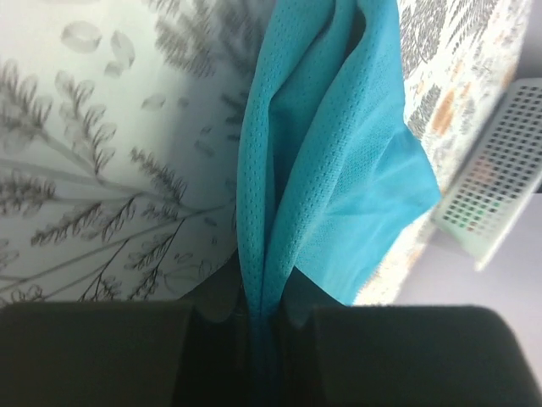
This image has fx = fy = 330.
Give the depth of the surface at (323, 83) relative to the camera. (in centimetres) 10 cm
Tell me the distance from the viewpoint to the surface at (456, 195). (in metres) 0.57 m
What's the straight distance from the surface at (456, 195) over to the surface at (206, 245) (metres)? 0.57 m
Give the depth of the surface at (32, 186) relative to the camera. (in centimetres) 7 cm
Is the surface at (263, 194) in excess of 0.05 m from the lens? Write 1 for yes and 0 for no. 1
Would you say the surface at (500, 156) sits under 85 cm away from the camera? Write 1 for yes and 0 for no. 1
